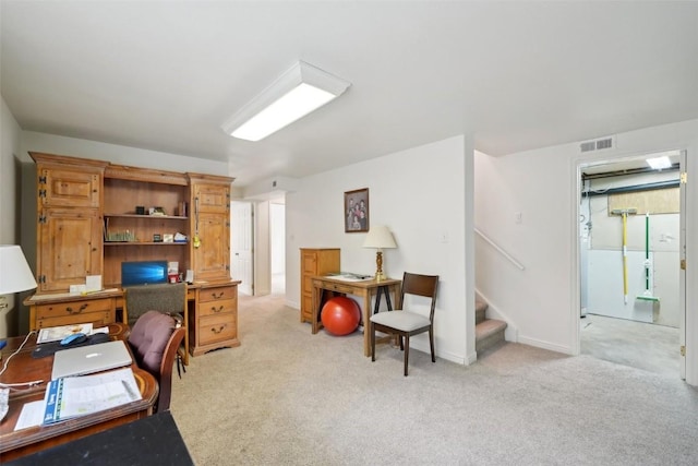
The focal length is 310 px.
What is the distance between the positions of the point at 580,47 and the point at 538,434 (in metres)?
2.34

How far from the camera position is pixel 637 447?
6.29ft

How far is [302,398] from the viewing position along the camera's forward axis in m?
2.49

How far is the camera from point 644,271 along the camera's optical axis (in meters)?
4.65

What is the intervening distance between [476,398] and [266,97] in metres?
2.77

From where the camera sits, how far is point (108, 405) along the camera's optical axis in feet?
3.42

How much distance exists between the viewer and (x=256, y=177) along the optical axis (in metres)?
5.46

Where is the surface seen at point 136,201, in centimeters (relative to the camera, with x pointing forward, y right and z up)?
(360, -244, 36)

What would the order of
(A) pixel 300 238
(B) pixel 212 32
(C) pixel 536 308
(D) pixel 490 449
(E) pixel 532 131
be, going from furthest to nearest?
(A) pixel 300 238 > (C) pixel 536 308 > (E) pixel 532 131 > (D) pixel 490 449 > (B) pixel 212 32

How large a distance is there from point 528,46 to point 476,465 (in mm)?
2337

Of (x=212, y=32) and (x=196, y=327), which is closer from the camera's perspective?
(x=212, y=32)

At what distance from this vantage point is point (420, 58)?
1.81 metres

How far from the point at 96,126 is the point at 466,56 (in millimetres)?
3196

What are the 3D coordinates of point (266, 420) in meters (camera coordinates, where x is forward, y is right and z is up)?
(2.21, -0.58, -1.32)

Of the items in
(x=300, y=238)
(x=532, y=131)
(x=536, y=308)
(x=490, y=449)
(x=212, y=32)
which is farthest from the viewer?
(x=300, y=238)

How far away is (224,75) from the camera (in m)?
1.99

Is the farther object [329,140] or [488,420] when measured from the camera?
[329,140]

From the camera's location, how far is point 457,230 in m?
3.21

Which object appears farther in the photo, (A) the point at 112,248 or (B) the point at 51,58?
(A) the point at 112,248

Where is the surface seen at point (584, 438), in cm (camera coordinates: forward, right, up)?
(201, 150, -131)

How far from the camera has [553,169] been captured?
3.49m

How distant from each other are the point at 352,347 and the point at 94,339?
253 centimetres

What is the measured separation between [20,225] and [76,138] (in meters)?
0.99
